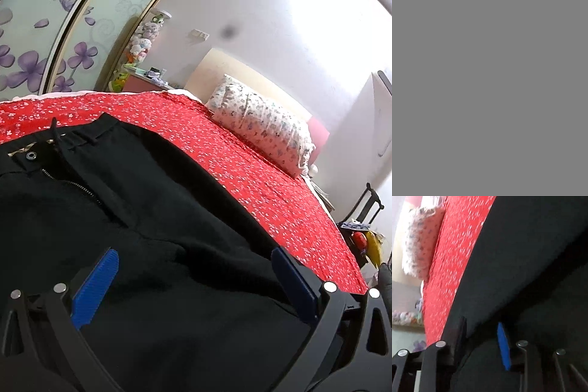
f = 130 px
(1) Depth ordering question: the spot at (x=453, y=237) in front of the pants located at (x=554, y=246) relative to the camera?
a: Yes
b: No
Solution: b
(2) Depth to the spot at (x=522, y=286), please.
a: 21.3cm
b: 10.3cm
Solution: b
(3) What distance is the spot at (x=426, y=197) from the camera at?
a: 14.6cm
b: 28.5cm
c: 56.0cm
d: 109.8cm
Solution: d
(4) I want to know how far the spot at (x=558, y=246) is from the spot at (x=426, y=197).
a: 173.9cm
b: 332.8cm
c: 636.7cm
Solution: a
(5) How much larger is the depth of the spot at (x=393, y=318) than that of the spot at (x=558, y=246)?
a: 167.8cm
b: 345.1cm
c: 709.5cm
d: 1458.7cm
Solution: a
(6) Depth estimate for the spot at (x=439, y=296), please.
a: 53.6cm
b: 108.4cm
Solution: a
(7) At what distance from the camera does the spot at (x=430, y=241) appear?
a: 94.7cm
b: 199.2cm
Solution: a
